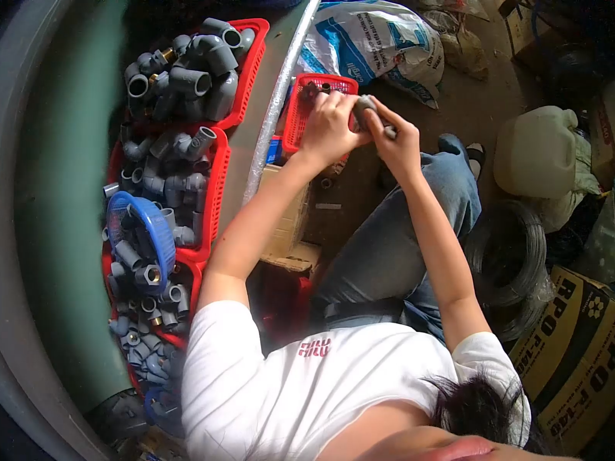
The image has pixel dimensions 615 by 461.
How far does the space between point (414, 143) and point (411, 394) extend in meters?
0.332

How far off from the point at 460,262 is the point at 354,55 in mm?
801

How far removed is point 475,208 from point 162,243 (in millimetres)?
529

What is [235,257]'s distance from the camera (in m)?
0.322

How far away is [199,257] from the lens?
1.093 ft

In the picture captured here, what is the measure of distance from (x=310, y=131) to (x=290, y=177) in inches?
3.39

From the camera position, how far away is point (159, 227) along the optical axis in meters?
0.278

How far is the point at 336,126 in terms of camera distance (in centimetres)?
32.1

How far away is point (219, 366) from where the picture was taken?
19.7cm

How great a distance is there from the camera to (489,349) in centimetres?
21.3

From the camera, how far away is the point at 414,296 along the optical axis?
444 millimetres

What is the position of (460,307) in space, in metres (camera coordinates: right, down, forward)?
(0.237, 0.117, 0.296)

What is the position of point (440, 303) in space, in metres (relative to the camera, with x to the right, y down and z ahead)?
(0.226, 0.121, 0.340)

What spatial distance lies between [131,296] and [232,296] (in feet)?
0.860

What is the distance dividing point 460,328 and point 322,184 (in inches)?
31.42

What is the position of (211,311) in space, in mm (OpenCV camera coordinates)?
(-113, 97, 254)

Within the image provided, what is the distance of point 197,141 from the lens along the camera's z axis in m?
0.276

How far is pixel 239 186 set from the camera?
1.255ft
